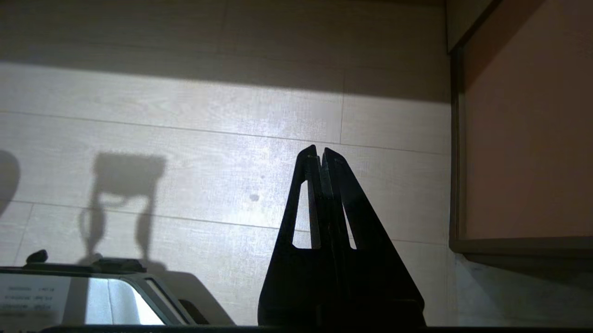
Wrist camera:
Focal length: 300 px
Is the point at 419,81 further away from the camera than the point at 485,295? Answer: Yep.
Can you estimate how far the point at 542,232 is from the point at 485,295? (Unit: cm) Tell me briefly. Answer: Around 26.2 cm.
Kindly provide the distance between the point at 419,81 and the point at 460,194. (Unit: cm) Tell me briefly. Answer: roughly 28.3 cm
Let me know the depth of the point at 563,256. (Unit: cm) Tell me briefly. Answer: Roughly 37.8 cm from the viewpoint.
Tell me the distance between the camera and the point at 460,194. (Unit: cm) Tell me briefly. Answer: 61.6 cm.
